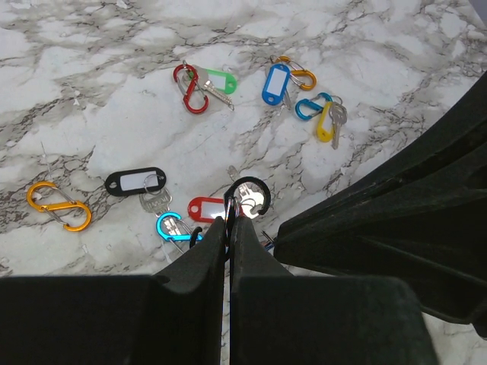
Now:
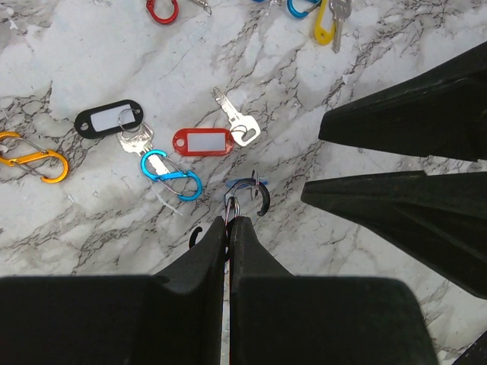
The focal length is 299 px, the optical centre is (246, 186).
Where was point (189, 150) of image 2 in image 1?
[202, 216]
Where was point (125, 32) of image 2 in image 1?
[162, 116]
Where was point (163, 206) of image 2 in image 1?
hidden
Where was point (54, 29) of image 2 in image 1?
[107, 108]
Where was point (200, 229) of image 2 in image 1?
hidden
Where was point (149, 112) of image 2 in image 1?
[171, 179]
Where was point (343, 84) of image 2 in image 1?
[341, 175]
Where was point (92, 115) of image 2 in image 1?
[122, 177]
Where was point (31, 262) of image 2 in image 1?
hidden
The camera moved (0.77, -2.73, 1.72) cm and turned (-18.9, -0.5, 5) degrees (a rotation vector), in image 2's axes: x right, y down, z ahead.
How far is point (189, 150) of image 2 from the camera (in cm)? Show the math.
Same point in image 1: (202, 216)
Lens distortion: small
Corrected for the turn = (202, 216) rotated by (18.9, 0.5, -5) degrees = (202, 120)
Shift in y = 120 - 150 = -30 px
Pixels from centre = 120 - 186 = -66 px
Depth = (focal length * move down - pixels from centre * move ahead) / shift = (299 * (-2.73) - (-66) * 1.72) / (-30) = (-816.27 - (-113.52)) / (-30) = -702.75 / (-30) = 23.4 cm
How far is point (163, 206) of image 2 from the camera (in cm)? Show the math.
Same point in image 1: hidden, so can't triangulate
Depth by eye ~ 23.4 cm
